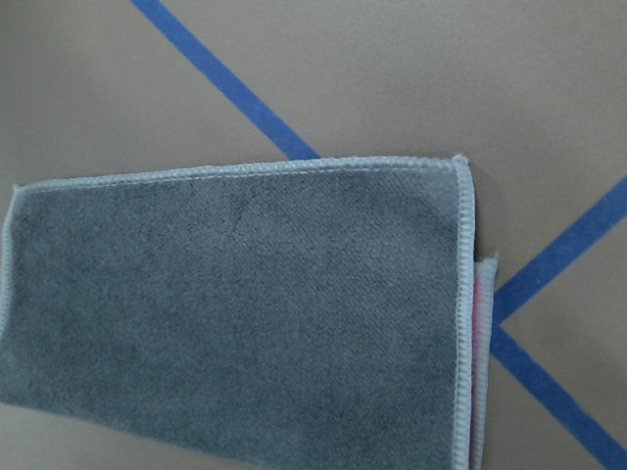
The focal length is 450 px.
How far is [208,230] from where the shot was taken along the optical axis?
0.211m

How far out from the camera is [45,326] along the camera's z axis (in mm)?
250

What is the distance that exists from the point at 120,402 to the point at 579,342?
21.5cm

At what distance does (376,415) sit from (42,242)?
0.200 m

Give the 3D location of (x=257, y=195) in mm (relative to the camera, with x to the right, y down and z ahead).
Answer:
(-25, -17, 202)

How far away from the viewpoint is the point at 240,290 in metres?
0.205

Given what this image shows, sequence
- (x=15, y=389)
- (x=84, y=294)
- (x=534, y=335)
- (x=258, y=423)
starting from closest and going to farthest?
(x=534, y=335) < (x=258, y=423) < (x=84, y=294) < (x=15, y=389)

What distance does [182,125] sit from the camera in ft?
0.714

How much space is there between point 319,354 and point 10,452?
0.714 ft

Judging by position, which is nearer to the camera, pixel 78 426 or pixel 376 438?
pixel 376 438

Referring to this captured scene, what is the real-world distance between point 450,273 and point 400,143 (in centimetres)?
5.6

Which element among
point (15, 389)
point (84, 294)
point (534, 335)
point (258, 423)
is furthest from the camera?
point (15, 389)

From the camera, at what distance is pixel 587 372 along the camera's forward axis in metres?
0.164

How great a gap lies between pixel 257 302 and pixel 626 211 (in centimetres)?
14.7

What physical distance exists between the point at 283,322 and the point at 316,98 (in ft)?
0.323

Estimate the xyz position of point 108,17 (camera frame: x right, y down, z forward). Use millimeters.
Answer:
(-105, -110, 229)

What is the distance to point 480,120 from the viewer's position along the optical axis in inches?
6.80

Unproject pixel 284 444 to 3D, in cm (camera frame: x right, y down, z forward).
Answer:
(-1.3, 9.4, 20.1)

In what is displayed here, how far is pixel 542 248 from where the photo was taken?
0.167 meters

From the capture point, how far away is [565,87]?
0.532ft

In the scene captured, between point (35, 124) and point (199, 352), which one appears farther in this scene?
point (35, 124)

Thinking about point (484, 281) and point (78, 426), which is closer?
point (484, 281)

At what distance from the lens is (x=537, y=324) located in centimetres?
16.9
